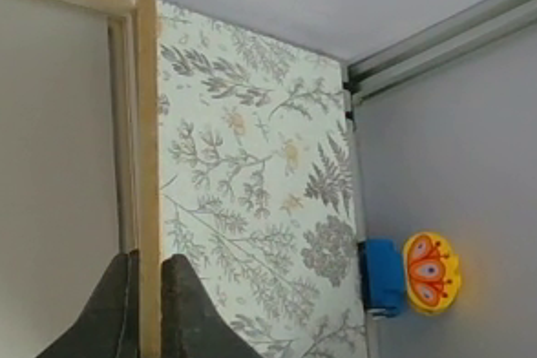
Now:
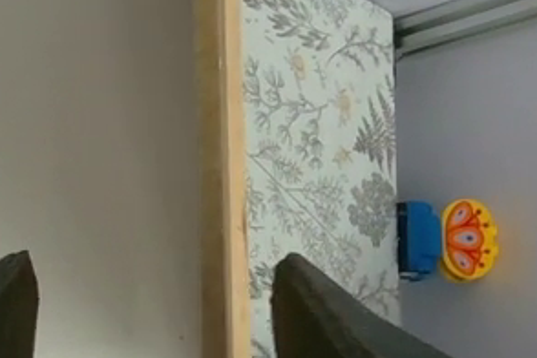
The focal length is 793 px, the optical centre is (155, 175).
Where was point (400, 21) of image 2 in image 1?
[355, 67]
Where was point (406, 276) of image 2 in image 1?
[376, 313]
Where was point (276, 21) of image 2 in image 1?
[211, 84]
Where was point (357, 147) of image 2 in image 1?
[308, 192]
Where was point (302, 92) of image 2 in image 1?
[243, 147]
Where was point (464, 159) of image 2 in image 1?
[426, 194]
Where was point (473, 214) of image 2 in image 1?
[433, 247]
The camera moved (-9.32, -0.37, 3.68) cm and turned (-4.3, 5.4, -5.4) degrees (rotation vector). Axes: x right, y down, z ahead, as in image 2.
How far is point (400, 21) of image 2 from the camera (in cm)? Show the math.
Match in image 1: (355, 67)
Lens distortion: small
With the camera's turn undone = (355, 67) rotated by (4.3, -5.4, 5.4) degrees = (291, 24)
Parallax in x = 291 - 400 = -109 px
Pixels from centre = 291 - 155 = 136 px
Depth = (focal length · move right - pixels from centre · move ahead) / parallax = (793 · (-9.32) - 136 · 3.68) / (-109) = (-7390.76 - 500.48) / (-109) = -7891.24 / (-109) = 72.4 cm
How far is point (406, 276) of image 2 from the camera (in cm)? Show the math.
Match in image 1: (376, 313)
Lens distortion: small
With the camera's turn undone = (376, 313) rotated by (4.3, -5.4, 5.4) degrees = (285, 266)
Parallax in x = 285 - 406 = -121 px
Pixels from centre = 285 - 155 = 130 px
Depth = (focal length · move right - pixels from centre · move ahead) / parallax = (793 · (-9.32) - 130 · 3.68) / (-121) = (-7390.76 - 478.4) / (-121) = -7869.16 / (-121) = 65.0 cm
